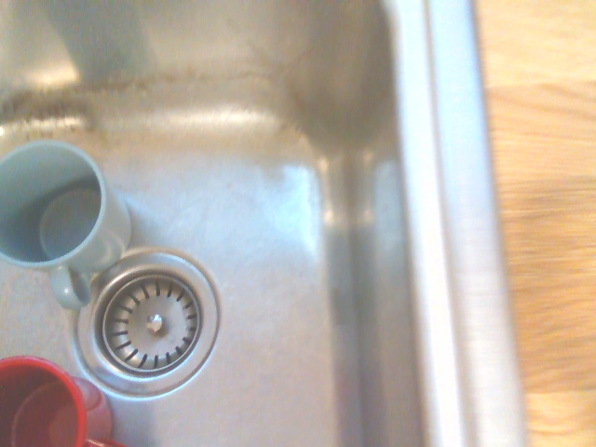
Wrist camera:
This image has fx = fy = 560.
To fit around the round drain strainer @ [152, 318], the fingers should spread 79 mm.
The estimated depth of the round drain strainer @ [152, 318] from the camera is 463 mm.
